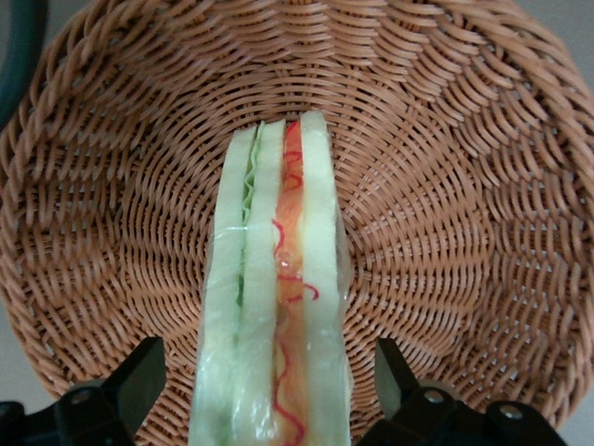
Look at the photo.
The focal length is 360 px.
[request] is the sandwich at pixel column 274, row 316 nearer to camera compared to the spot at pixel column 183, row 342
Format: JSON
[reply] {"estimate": true}
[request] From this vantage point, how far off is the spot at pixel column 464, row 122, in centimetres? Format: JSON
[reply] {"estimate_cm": 17.3}
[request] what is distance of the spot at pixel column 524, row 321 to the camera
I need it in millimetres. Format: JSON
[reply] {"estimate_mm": 183}
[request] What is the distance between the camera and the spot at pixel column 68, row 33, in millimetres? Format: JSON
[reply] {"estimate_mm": 145}
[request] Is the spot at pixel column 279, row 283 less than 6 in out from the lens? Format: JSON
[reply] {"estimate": true}
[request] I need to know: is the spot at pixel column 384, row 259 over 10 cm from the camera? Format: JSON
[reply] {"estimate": true}
